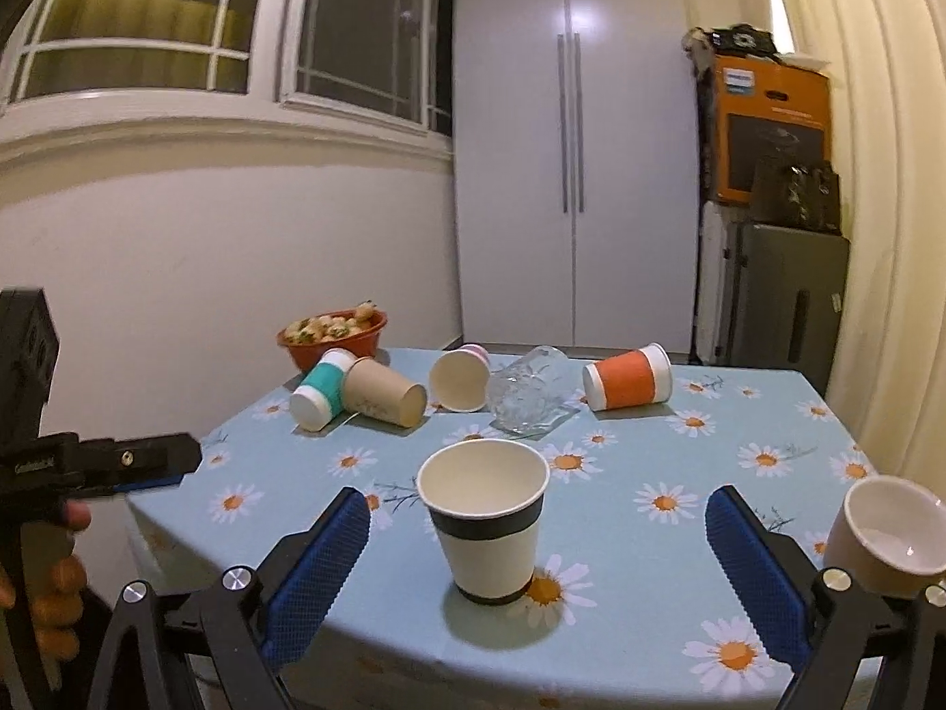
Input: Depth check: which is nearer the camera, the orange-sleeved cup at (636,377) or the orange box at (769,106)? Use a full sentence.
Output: Comparing the orange-sleeved cup at (636,377) and the orange box at (769,106), the smaller distance from the camera belongs to the orange-sleeved cup.
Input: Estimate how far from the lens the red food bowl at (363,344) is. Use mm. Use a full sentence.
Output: The camera is separated from the red food bowl at (363,344) by 582 millimeters.
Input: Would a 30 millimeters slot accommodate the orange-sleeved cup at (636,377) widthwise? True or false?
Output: False.
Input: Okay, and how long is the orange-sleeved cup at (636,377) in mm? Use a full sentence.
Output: Along its longest axis, the orange-sleeved cup at (636,377) measures 101 millimeters.
